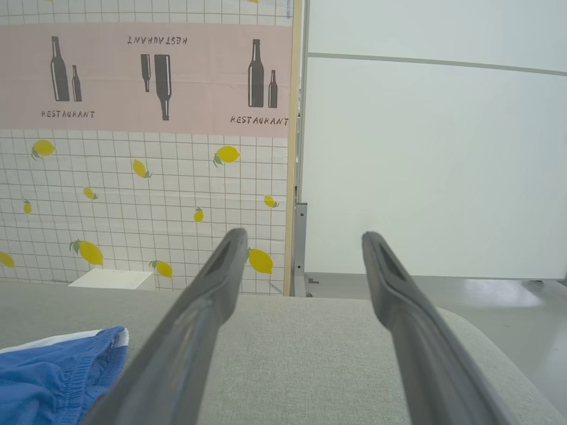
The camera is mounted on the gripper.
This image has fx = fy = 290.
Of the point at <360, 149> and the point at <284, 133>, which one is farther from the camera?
I'd go with the point at <360, 149>.
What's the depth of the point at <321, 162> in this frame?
It's roughly 41.3 inches from the lens.
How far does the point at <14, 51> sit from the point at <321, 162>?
It's about 39.5 inches.
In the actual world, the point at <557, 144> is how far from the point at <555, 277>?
I'd say 21.3 inches.
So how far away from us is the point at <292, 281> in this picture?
Around 43.1 inches.
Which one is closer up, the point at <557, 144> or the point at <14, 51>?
The point at <14, 51>, I think.
